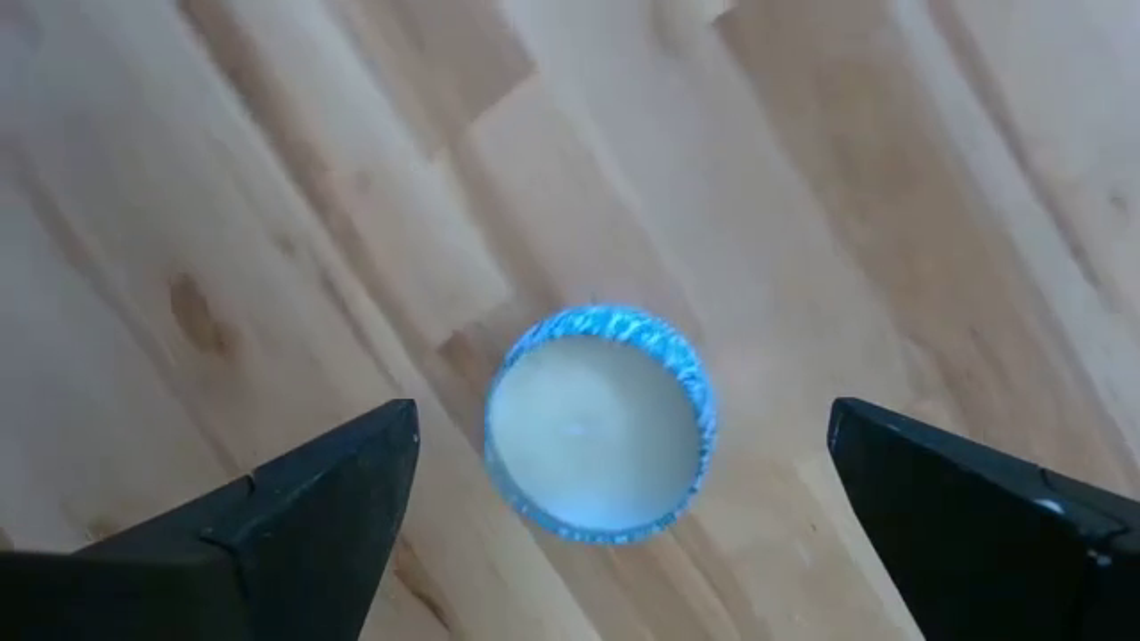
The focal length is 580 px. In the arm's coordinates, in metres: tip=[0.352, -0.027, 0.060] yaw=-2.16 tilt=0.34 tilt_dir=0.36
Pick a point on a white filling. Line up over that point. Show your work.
White filling: at (599, 424)
Spot straight below the gripper: (663, 371)
Offset right in the picture: about -0.018 m
Offset up in the picture: about -0.018 m
Picture right, in the arm's axes = (cos(yaw), sin(yaw)) = (cos(-2.16), sin(-2.16)) = (-0.556, -0.831)
Picture up, in the arm's axes = (-sin(yaw), cos(yaw)) = (0.831, -0.556)
Move = offset right * picture right + offset up * picture up = -0.018 * (-0.556, -0.831) + (-0.018) * (0.831, -0.556) = (-0.005, 0.025) m
Goal = tip + move = (0.352, -0.027) + (-0.005, 0.025) = (0.347, -0.002) m
Distance to move = sqrt((-0.005)^2 + 0.025^2) = 0.025 m
Lined up already (within 0.02 m)? 0.025 >= 0.02, so no
